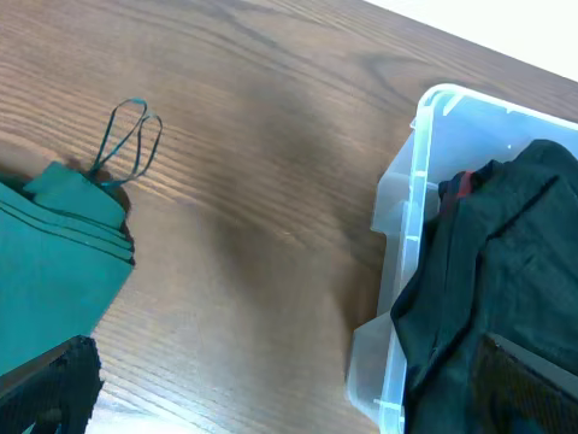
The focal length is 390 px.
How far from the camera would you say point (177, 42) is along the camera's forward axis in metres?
0.447

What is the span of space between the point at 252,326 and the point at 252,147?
185 millimetres

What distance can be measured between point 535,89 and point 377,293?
36.3cm

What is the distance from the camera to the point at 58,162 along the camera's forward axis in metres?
0.376

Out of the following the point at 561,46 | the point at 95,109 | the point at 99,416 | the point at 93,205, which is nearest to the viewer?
the point at 99,416

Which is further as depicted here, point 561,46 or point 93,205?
point 561,46

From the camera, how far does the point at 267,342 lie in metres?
0.359

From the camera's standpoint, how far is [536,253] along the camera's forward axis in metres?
0.320

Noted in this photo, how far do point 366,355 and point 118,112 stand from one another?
0.343m

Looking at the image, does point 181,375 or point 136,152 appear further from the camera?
point 136,152

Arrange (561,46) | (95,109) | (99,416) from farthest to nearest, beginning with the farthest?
(561,46) > (95,109) > (99,416)

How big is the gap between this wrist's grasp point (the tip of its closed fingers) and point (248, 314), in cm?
27.7

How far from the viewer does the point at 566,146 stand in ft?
1.131

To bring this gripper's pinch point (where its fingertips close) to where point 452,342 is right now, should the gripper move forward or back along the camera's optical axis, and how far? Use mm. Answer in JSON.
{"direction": "forward", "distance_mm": 161}

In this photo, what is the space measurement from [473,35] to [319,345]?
0.451 meters

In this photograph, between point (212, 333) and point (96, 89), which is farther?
point (96, 89)

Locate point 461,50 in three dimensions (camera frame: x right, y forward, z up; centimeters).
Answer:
(22.8, 52.2, 22.1)

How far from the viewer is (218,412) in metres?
0.333

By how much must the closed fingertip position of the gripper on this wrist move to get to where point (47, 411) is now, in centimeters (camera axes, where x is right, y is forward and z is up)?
(-4.7, -1.5, -0.7)

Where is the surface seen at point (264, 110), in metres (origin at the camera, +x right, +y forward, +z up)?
(-0.028, 0.439, 0.119)

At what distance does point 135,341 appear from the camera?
33.9 centimetres

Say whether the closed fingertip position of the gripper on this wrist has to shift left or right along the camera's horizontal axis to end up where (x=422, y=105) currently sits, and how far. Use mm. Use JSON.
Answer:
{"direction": "right", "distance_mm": 109}

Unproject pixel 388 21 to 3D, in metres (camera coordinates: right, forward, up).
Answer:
(0.130, 0.516, 0.257)

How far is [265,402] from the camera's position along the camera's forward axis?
34.2 cm

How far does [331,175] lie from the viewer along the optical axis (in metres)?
0.427

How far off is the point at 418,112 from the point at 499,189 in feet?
0.294

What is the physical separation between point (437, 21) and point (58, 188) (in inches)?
19.70
